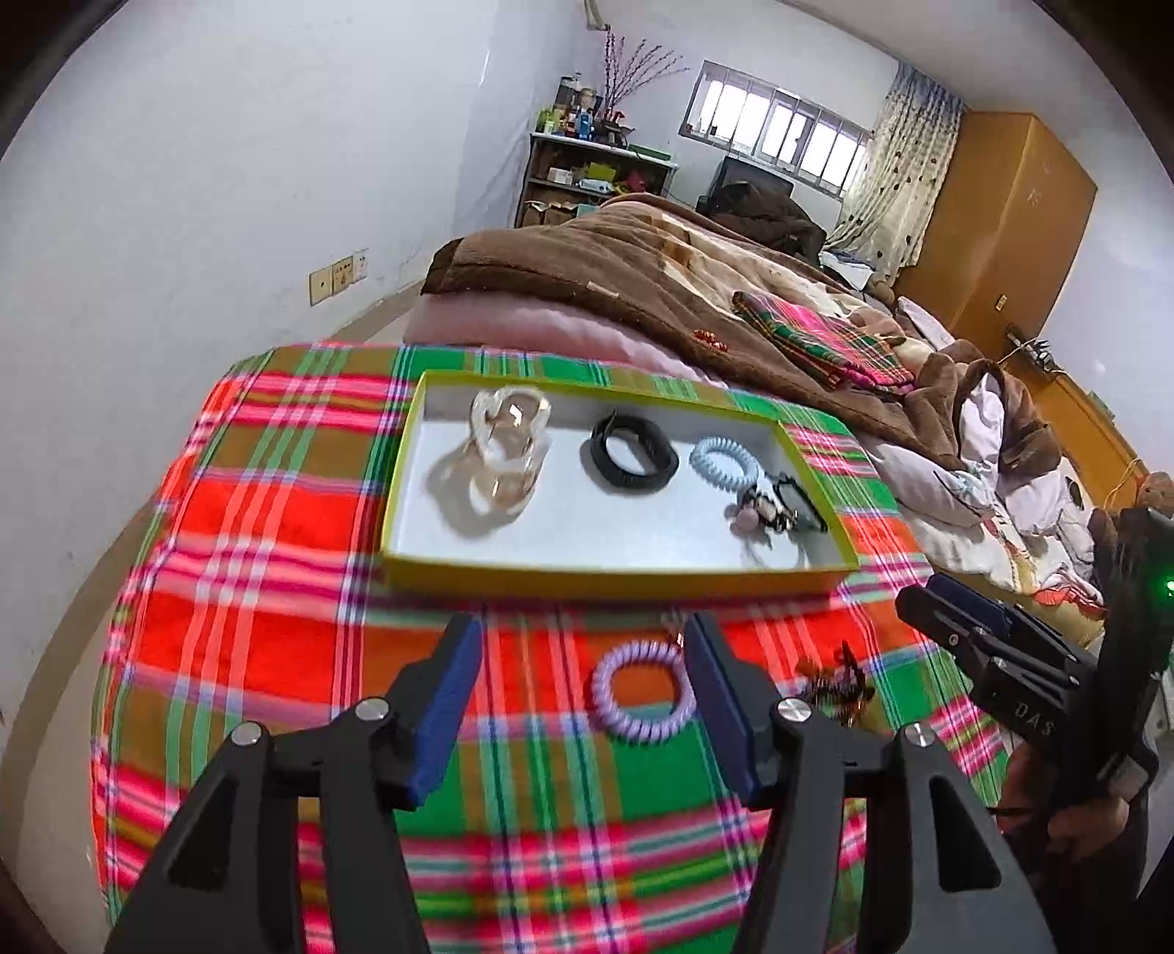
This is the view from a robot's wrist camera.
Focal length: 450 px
Does the black wristband fit in 3 centimetres of space side to side? (Y/N)
Answer: N
In this picture, how far from the camera is the cloth at pixel <254, 607> in centimeters?
Answer: roughly 17.1 centimetres
Could you check which is nearer to the camera, the black wristband or the brown blanket at pixel <658, 269>?
Answer: the black wristband
